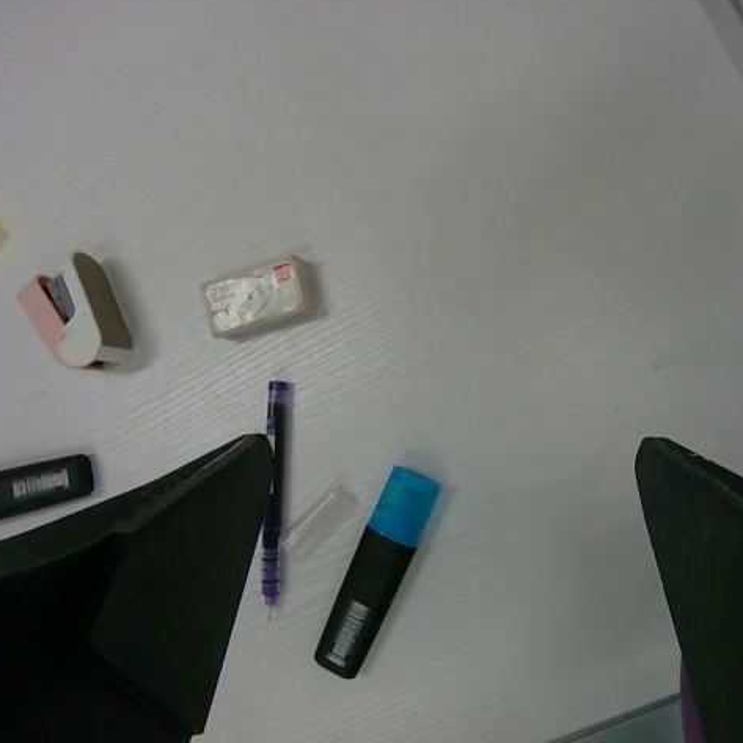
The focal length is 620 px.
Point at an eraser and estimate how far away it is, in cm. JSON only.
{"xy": [259, 296], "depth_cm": 31.7}
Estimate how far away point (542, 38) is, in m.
0.325
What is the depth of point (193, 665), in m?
0.108
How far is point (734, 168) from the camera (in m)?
0.303
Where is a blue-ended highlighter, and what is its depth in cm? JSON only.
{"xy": [374, 575], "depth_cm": 29.5}
